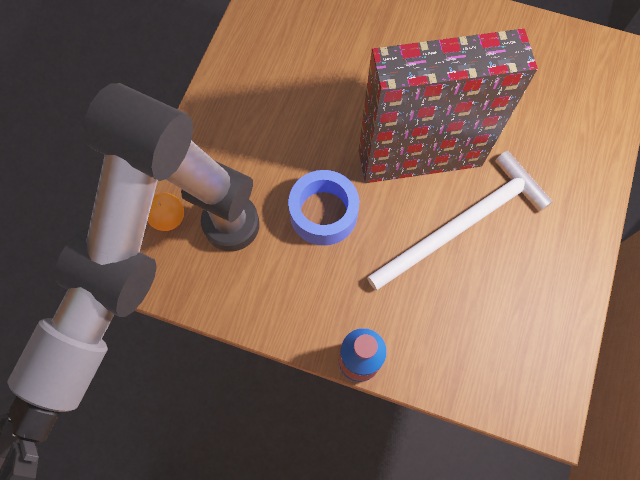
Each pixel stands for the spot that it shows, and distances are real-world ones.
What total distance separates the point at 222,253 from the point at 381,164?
0.286 m

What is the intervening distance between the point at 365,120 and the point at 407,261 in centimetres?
22.3

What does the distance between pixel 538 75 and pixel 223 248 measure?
0.629 metres

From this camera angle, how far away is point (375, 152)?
2.925 feet

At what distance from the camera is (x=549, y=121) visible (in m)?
1.032

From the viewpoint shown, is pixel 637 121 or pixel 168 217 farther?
pixel 637 121

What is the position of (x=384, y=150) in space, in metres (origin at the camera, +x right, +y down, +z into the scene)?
(0.095, -0.132, 0.890)

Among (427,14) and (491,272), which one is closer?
(491,272)

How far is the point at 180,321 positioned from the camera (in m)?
0.916

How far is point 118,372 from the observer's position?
1.762 metres

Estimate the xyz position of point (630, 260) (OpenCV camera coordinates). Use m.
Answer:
(0.895, 0.059, 1.734)

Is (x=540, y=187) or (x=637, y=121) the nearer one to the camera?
(x=540, y=187)

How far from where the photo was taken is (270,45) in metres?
1.083

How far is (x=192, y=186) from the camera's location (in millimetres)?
697

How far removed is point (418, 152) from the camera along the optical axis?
36.00 inches

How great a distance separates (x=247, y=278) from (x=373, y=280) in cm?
19.6

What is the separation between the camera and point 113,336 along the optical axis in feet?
5.896
